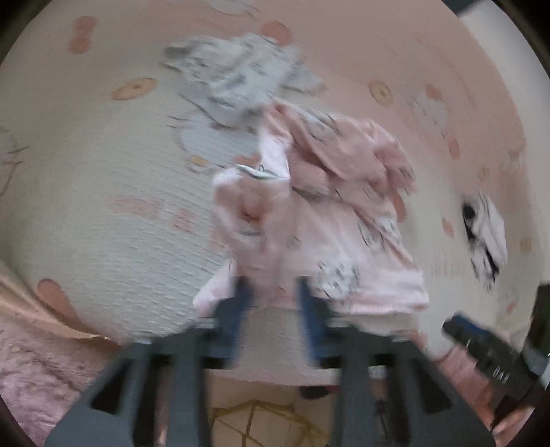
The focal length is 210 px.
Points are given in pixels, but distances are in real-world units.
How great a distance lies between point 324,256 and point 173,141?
0.200m

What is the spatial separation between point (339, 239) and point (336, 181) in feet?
0.178

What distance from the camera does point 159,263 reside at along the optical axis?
0.159 metres

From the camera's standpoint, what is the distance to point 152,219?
0.556 ft

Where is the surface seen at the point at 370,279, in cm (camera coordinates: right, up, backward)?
(9.2, -4.7, -18.2)

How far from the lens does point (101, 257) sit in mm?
140

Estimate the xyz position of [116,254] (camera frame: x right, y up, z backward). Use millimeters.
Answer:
(-137, -22, -147)

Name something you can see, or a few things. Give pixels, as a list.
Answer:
- grey printed garment [241, 76]

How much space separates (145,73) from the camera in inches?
9.08

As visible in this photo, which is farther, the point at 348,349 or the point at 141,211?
the point at 141,211

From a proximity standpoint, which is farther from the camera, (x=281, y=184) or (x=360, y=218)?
(x=360, y=218)

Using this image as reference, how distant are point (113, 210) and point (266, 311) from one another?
171 mm

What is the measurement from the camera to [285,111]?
155 mm

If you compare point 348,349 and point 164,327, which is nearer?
point 348,349

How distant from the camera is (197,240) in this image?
0.177 meters

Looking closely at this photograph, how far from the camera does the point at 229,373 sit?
0.469ft

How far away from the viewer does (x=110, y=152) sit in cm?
17.4

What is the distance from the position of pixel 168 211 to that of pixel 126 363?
150 millimetres
